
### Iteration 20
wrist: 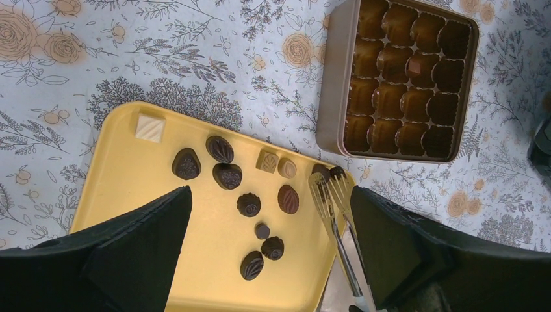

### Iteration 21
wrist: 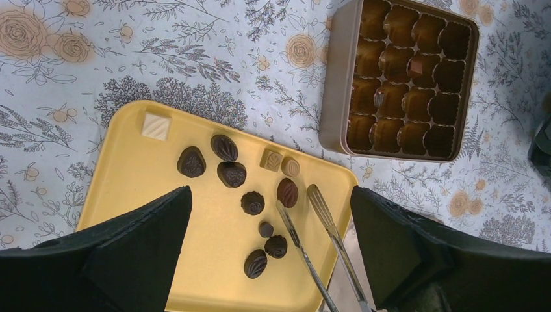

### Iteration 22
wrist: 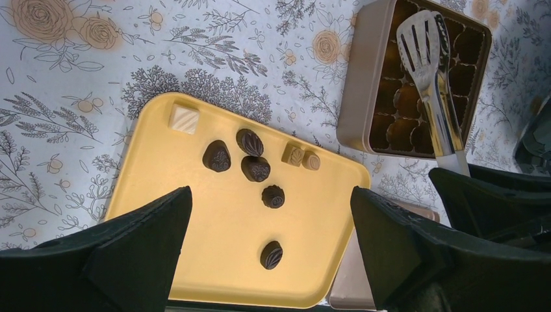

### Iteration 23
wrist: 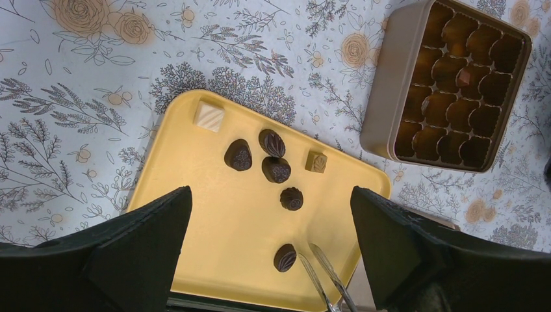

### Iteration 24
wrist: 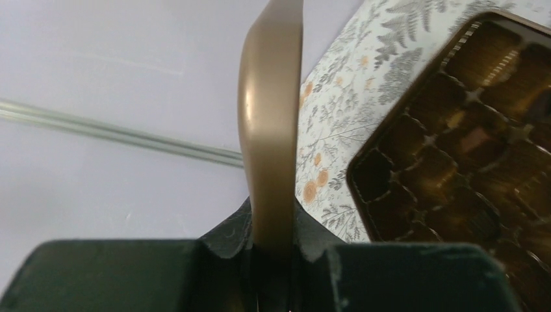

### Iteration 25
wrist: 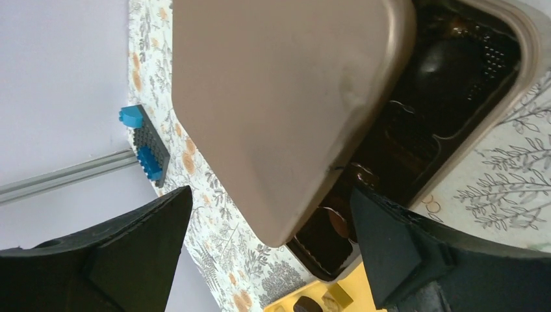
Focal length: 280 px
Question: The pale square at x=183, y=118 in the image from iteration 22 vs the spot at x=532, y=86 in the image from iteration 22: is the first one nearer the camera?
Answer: Yes.

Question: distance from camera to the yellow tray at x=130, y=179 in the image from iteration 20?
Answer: The yellow tray at x=130, y=179 in the image from iteration 20 sits about 29.3 centimeters away.

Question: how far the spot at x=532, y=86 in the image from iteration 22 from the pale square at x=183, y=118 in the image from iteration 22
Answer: roughly 64.0 centimeters

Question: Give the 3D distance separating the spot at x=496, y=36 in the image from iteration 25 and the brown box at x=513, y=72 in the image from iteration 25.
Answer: Roughly 1.3 centimeters.

